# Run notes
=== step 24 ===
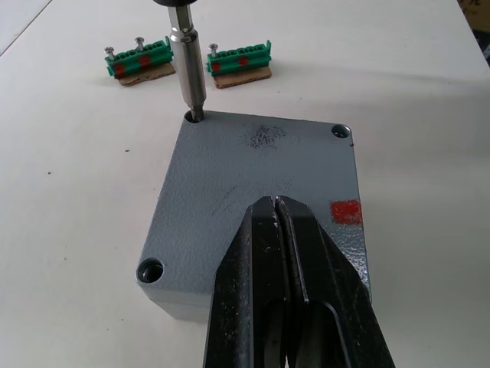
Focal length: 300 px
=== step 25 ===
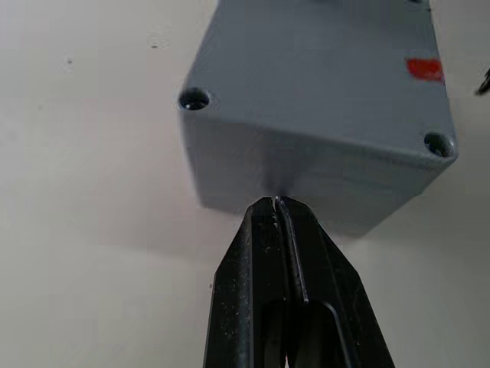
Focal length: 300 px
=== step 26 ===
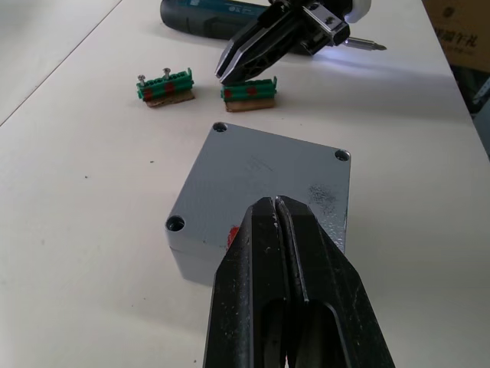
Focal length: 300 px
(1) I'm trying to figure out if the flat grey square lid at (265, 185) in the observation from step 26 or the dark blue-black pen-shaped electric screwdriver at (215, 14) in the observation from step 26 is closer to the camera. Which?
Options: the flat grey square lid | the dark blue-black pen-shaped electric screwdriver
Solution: the flat grey square lid
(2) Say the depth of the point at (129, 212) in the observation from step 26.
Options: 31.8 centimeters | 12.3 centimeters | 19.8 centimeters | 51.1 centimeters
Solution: 19.8 centimeters
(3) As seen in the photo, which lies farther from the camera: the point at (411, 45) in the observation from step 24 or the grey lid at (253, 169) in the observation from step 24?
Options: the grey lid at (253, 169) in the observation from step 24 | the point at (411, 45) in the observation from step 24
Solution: the point at (411, 45) in the observation from step 24
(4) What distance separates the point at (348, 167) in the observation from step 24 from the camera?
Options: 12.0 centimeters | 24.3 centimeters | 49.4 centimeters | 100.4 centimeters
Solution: 12.0 centimeters
